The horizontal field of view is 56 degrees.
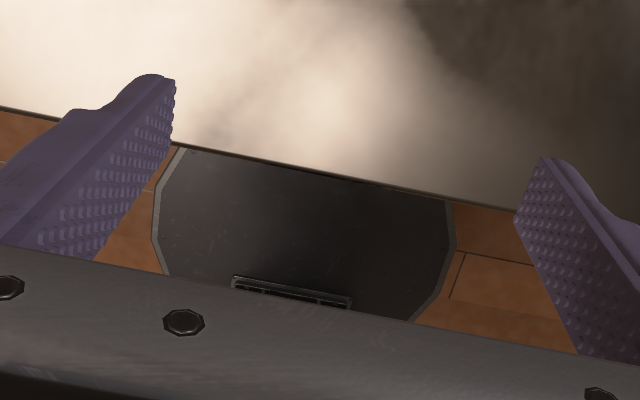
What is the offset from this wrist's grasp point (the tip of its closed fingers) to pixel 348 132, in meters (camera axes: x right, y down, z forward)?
(0.012, -0.038, 0.277)

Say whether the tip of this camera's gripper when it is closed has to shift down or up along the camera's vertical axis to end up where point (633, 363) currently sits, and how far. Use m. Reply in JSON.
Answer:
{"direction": "down", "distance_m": 0.046}

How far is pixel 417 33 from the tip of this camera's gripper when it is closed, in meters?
0.269

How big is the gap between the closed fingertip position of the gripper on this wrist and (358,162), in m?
0.290

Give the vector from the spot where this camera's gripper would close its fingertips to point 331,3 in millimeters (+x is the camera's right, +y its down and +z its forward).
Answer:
(-2, -123, 234)

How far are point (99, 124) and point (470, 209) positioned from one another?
1.311m

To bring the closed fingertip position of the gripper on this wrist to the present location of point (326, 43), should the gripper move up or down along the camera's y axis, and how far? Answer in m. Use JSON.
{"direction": "up", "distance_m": 0.098}

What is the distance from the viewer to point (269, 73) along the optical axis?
0.444 meters

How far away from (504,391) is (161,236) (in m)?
1.138

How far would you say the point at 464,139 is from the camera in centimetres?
46.1

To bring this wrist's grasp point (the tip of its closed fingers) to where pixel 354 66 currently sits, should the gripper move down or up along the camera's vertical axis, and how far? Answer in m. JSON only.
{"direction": "up", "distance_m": 0.083}

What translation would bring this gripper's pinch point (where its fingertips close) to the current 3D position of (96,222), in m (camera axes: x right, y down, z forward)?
(-0.058, 0.019, -0.057)

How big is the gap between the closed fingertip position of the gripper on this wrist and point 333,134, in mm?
281

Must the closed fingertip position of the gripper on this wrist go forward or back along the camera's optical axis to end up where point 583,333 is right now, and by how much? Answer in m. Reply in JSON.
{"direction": "back", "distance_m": 0.048}

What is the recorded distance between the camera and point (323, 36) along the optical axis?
0.430 metres

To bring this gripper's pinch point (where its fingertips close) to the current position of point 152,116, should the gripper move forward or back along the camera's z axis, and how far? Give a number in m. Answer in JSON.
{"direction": "back", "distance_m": 0.028}

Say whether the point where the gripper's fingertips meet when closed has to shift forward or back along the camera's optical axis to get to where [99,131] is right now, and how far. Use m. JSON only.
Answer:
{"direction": "back", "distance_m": 0.052}

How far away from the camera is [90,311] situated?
0.067 meters

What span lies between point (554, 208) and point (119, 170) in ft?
0.371

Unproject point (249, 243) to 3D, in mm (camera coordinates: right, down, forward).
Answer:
(-136, 84, 1157)
